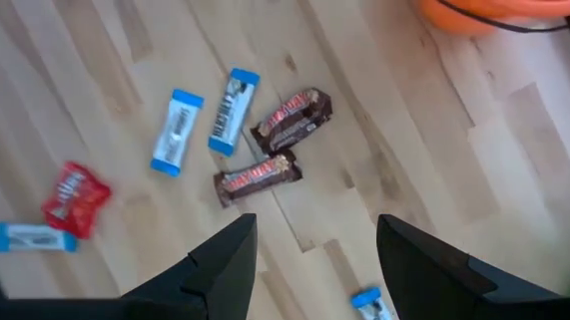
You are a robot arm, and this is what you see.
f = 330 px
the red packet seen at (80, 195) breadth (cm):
5.3
